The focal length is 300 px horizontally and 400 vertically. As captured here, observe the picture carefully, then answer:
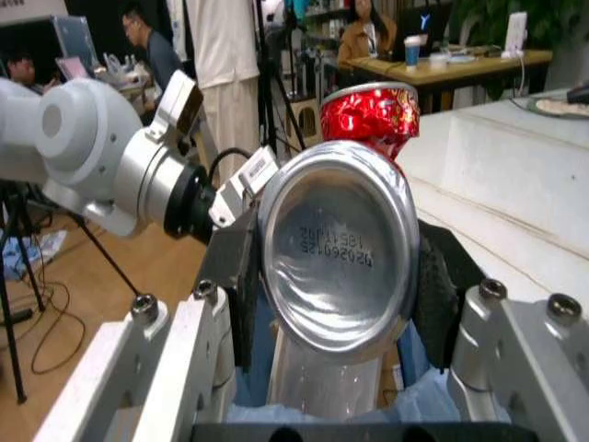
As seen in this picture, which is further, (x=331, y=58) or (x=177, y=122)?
(x=331, y=58)

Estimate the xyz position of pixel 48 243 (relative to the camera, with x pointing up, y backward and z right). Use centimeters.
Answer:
(-12.8, -217.5, -181.8)

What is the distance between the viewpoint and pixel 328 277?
0.387 feet

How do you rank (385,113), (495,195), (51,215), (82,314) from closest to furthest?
(385,113) → (495,195) → (82,314) → (51,215)

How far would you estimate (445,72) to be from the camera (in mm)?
1502

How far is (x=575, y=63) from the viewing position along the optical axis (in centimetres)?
238.4

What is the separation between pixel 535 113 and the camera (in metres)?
0.79

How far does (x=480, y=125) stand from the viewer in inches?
30.25

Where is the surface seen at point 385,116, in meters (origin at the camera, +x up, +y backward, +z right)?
(0.037, -0.140, 0.043)

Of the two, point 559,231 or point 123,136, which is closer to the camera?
point 123,136

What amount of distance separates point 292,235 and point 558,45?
10.706ft

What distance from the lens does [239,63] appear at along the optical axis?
4.092 feet

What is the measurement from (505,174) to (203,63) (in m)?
1.14

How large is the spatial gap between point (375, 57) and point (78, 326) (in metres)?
2.30

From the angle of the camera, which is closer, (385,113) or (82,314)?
(385,113)

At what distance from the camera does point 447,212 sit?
0.48 m

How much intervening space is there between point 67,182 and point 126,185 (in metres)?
0.06

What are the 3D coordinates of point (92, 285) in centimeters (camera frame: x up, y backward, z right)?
(-28.9, -173.6, -118.6)

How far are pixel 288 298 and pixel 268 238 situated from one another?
20 mm

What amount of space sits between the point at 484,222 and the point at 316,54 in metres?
3.17

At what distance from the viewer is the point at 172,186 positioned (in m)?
0.31

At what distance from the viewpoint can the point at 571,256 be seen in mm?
372

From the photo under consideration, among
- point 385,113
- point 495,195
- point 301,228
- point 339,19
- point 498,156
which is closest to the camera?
point 301,228
